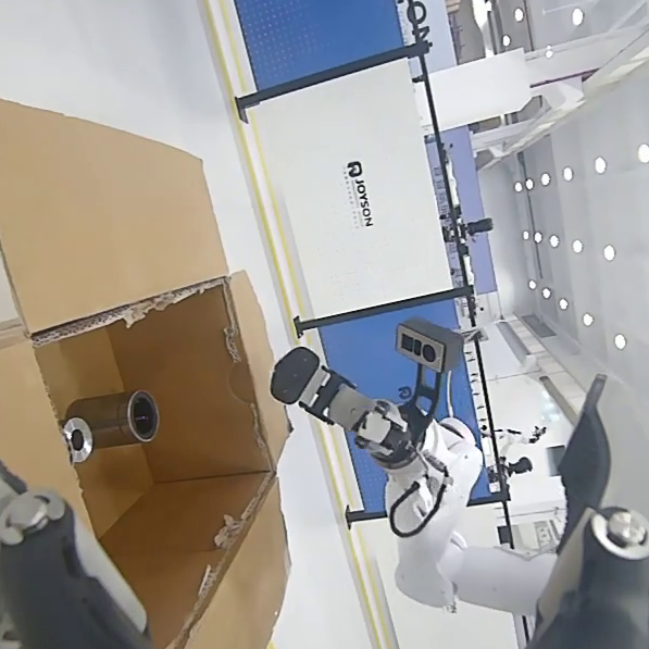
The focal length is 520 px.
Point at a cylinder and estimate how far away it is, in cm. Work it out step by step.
Location: (119, 419)
Edges: (108, 394), (115, 446)
Span in pixels = sqrt((115 - 108)^2 + (446 - 394)^2) = 52 px
True span ≈ 5.0 cm
Distance = focal length * true span / span in pixels = 520 * 5.0 / 52 = 50.0 cm
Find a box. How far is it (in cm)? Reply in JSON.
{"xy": [124, 287], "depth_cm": 34.5}
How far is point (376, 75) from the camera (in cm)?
289.4
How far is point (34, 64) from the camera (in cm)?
142.2
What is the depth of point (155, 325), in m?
0.57
